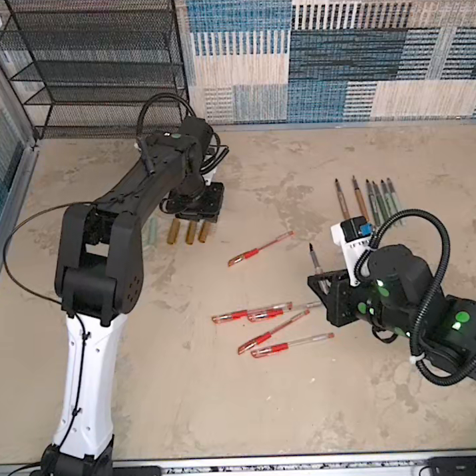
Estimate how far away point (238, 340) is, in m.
0.895
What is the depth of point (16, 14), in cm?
97.3
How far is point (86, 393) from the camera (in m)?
0.630
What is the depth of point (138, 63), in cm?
112.1
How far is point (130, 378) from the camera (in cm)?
86.3
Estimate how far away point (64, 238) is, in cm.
60.8
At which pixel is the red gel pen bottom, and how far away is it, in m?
(271, 348), 0.887 m
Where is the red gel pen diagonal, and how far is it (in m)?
(263, 337), 0.902 m
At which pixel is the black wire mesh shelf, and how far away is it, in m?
(112, 60), 1.114 m
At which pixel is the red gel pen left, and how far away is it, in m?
(249, 316), 0.921 m
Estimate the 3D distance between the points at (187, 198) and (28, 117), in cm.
56.6
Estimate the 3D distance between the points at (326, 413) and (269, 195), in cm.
45.0
